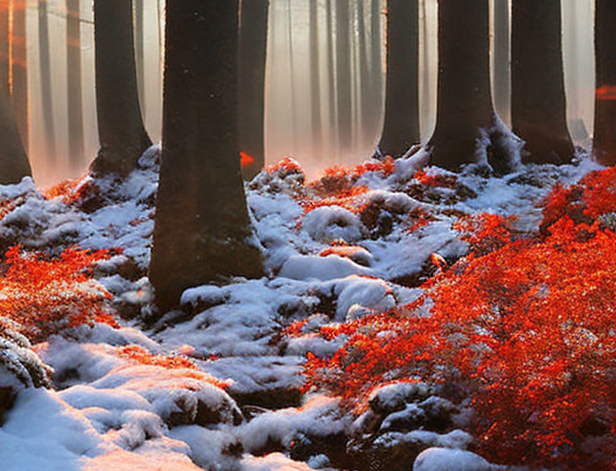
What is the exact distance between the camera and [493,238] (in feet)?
20.8

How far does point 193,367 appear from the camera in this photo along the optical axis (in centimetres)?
466

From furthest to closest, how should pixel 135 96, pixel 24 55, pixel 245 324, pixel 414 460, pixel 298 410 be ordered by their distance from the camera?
pixel 24 55 → pixel 135 96 → pixel 245 324 → pixel 298 410 → pixel 414 460

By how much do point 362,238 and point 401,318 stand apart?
3097 mm

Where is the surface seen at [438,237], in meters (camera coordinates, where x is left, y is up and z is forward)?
(-1.18, 0.00, 7.11)

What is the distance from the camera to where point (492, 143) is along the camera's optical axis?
9.52 m

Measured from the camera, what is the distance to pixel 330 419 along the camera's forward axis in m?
4.41

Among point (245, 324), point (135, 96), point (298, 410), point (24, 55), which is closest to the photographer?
point (298, 410)

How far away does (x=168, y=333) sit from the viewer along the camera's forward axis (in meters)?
5.93

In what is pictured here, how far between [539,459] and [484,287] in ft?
4.24

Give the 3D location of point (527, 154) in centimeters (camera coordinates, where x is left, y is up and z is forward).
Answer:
(-277, 105, 994)

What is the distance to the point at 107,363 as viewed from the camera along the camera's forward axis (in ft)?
14.8

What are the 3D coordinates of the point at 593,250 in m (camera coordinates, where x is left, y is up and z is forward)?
(-1.67, -0.07, 4.69)

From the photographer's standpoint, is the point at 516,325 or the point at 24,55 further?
the point at 24,55

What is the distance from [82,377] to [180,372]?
1.92ft

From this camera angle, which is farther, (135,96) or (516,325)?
(135,96)

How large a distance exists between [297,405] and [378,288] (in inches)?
56.3

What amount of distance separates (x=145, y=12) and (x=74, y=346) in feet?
163

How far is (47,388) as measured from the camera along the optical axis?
390 centimetres

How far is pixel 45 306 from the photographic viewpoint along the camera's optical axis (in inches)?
196

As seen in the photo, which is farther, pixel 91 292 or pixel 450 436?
pixel 91 292

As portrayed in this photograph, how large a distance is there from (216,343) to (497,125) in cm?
552

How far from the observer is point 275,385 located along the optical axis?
193 inches
